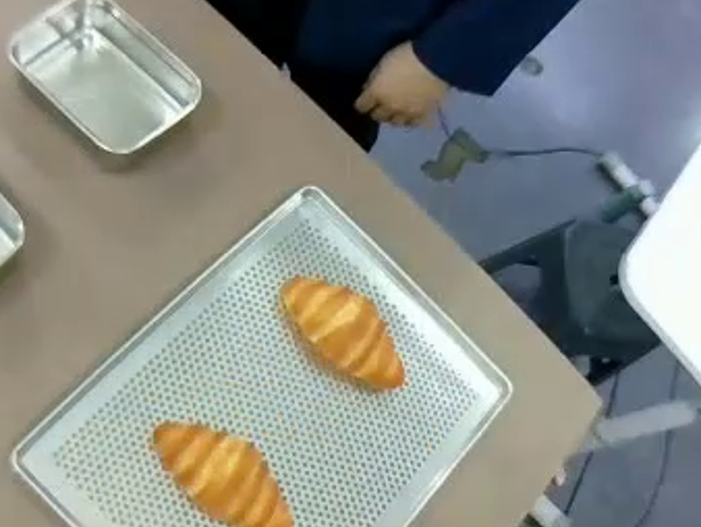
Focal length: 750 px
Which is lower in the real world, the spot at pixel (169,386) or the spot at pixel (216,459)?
the spot at pixel (169,386)
